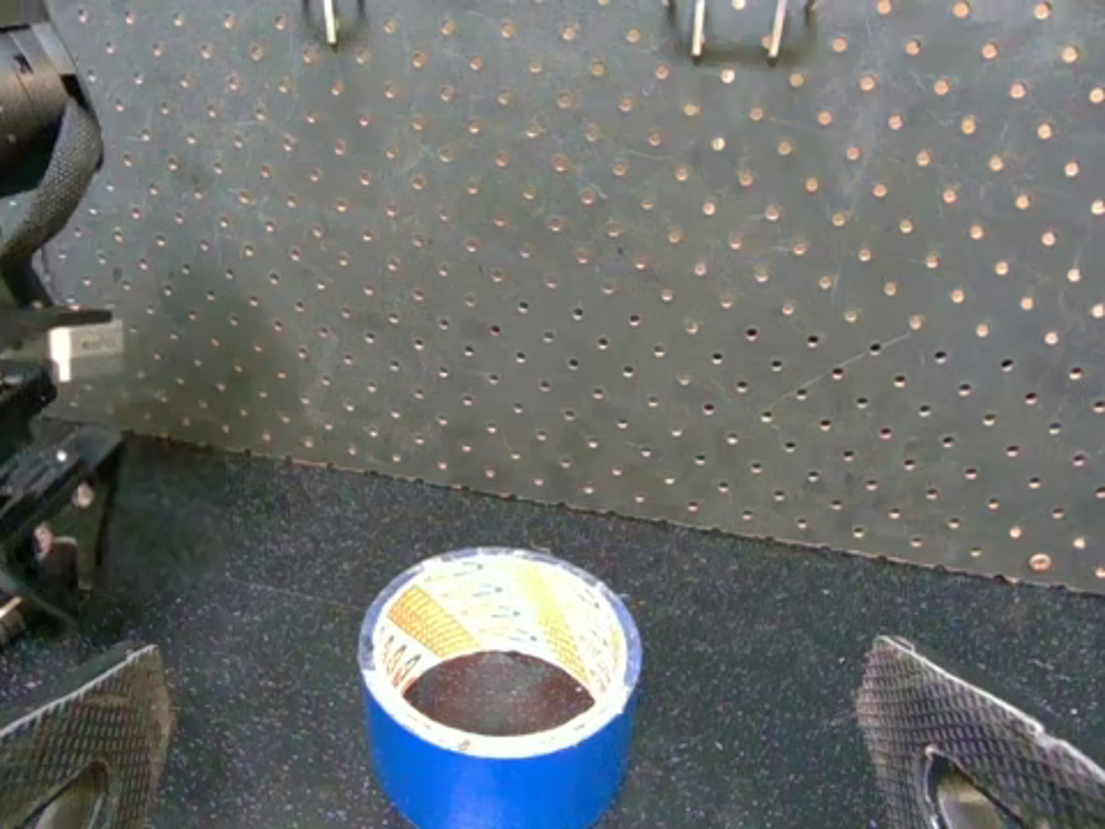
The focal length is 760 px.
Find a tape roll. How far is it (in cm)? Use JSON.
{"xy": [491, 599], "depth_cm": 27.7}
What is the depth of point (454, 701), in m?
0.282
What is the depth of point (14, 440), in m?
0.261
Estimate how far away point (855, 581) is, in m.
0.344
